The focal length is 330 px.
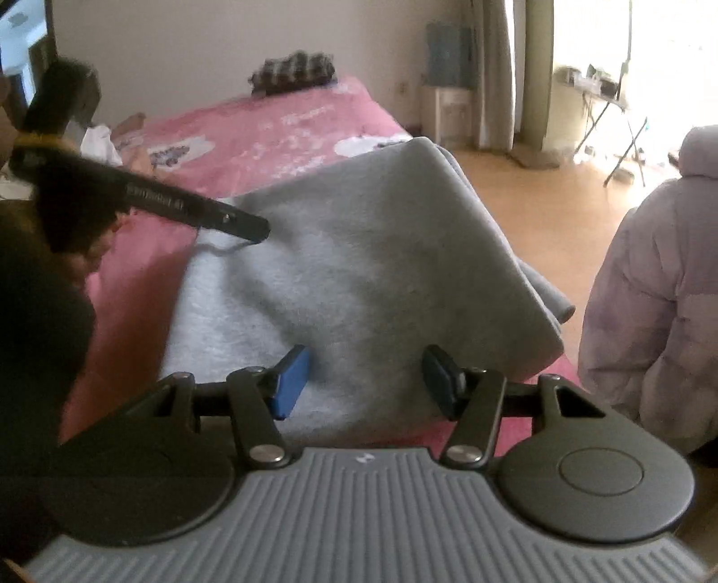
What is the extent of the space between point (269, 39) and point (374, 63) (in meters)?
0.60

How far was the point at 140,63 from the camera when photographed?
1274 mm

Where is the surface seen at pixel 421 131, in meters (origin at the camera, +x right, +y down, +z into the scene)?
(0.364, -0.958, 1.869)

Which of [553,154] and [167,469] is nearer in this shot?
[167,469]

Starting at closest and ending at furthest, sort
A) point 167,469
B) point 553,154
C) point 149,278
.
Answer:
point 167,469 → point 149,278 → point 553,154

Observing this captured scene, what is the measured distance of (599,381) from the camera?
16.22 inches

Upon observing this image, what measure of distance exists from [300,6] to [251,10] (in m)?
0.26

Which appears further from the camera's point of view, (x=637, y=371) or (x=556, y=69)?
(x=556, y=69)

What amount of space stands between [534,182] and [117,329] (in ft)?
5.81

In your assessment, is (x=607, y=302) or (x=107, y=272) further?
(x=607, y=302)

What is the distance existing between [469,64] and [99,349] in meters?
1.93

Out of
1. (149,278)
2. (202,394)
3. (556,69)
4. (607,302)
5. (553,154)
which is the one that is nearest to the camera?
(202,394)

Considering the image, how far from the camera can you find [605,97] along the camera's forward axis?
1.15m

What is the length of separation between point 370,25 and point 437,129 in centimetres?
70.9

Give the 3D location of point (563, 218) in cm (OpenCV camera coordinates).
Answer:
(88.3, -30.5, 125.3)

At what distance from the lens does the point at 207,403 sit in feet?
0.26

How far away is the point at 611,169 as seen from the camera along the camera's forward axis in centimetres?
159.9

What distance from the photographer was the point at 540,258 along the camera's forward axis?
1067 mm

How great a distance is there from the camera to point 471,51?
138.9 cm

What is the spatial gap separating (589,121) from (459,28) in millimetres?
960

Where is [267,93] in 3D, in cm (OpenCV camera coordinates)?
(-29.2, -60.2, 88.0)

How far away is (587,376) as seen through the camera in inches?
17.27

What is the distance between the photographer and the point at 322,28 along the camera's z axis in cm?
137.2
